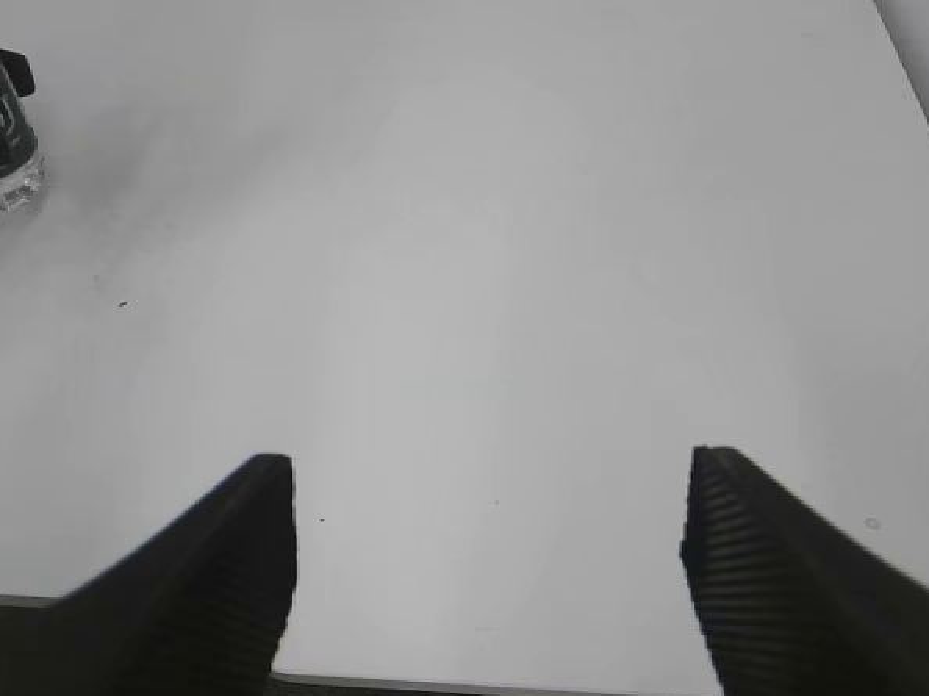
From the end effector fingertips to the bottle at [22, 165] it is 15 inches.
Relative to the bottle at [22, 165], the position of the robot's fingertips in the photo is lower.
